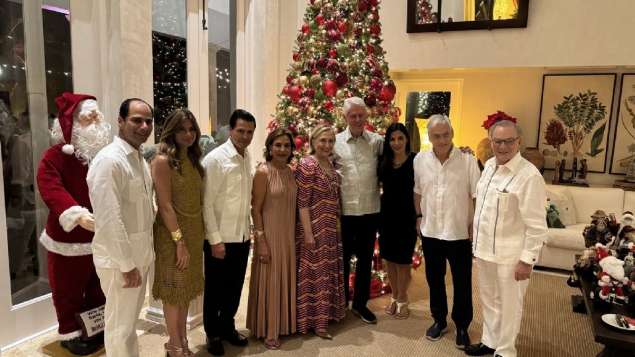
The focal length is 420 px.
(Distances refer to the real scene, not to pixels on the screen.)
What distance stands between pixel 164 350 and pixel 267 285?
85 cm

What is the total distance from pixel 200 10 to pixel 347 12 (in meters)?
1.60

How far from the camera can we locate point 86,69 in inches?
126

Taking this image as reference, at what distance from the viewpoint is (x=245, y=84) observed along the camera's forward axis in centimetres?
531

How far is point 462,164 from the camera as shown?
2762 mm

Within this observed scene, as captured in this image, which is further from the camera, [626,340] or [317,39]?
[317,39]

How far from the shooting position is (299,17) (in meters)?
5.50

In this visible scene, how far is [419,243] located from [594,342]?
5.17ft

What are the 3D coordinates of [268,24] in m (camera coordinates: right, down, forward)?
(-0.61, -1.93, 5.24)

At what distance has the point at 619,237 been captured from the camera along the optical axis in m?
3.07

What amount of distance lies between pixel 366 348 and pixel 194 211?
1.50 metres

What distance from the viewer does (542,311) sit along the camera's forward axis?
11.6 feet

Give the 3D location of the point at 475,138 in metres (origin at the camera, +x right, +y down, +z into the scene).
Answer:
(2.21, -0.56, 5.83)

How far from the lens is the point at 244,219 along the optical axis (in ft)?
8.62

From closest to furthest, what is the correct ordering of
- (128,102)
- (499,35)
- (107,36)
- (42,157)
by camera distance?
(128,102) < (42,157) < (107,36) < (499,35)

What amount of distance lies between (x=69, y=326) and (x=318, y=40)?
3010 mm

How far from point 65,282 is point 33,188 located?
828 mm

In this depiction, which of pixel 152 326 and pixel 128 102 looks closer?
pixel 128 102

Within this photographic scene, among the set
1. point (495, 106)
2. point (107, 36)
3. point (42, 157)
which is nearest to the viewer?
point (42, 157)

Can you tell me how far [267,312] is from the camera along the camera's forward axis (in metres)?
2.83

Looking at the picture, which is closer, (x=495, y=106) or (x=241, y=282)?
(x=241, y=282)

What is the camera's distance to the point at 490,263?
254cm

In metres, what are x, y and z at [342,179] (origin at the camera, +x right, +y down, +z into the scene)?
(0.19, 0.01, 3.06)
